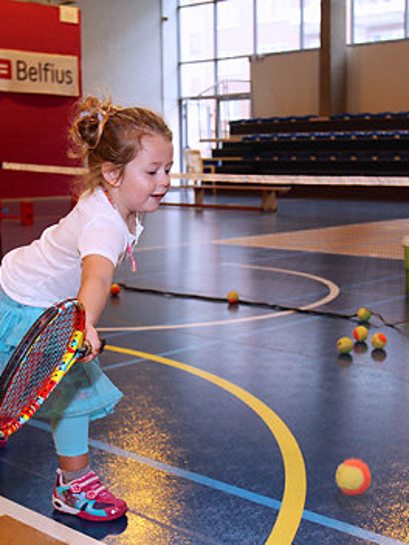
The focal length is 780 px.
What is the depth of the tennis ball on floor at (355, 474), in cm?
248.8
